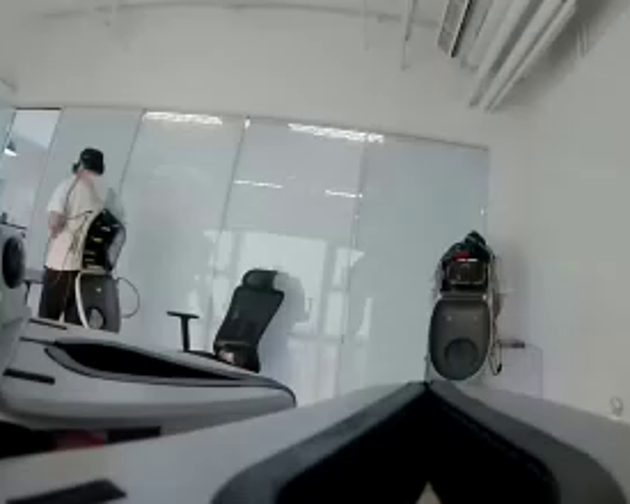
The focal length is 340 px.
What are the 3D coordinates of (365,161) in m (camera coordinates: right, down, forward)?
(0.395, -0.751, 2.819)

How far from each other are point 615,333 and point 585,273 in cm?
40.5

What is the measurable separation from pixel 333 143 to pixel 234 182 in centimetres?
87.6

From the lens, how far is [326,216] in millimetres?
2815

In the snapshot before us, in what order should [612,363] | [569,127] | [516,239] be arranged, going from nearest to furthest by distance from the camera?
[612,363]
[569,127]
[516,239]

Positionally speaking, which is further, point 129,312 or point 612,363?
point 129,312

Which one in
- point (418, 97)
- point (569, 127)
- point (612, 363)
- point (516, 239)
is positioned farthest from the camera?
point (418, 97)

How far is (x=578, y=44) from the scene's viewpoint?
155.5 cm

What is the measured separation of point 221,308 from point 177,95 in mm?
1913

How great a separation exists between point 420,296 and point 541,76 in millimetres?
2060

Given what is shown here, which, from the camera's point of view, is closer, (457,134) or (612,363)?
(612,363)

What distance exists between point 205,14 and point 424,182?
275.9 centimetres

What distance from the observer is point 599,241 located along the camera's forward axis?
4.410 ft

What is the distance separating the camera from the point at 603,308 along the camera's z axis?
1.27 meters

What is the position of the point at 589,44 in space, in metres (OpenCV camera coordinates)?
(1.571, -1.273, 1.413)

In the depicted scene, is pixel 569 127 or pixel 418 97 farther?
pixel 418 97

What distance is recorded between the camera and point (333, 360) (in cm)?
268.6

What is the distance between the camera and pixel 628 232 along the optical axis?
3.646 ft

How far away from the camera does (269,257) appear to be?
2847mm

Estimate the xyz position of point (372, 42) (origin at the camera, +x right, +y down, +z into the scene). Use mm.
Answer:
(430, -1944, 2886)

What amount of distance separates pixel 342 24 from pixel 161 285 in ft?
9.21

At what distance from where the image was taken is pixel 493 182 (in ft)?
8.57

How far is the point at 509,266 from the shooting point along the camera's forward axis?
244.1 cm
